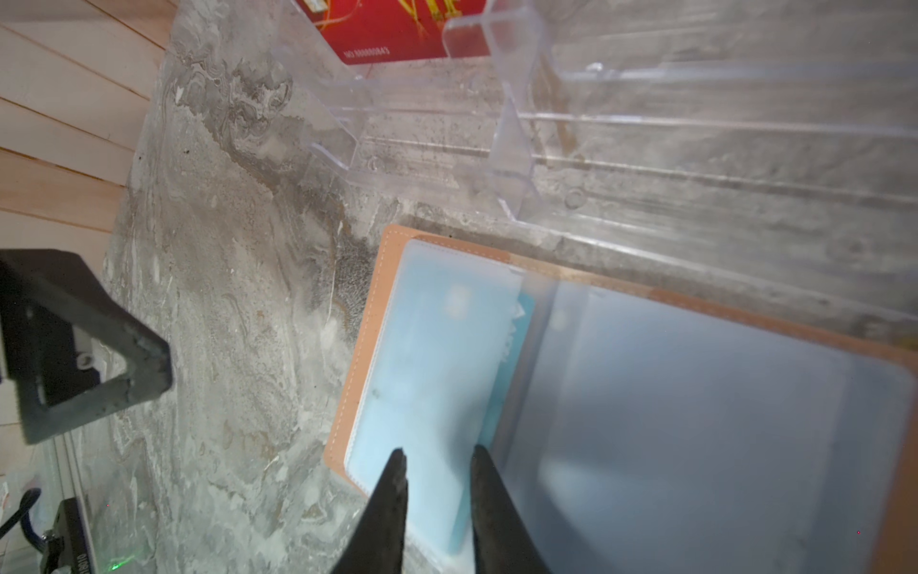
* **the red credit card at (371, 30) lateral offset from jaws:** left: 2.8 centimetres
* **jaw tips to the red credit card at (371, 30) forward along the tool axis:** 8.7 centimetres
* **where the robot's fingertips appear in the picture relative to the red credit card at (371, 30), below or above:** below
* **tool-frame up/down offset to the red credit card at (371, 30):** up: 11.4 centimetres
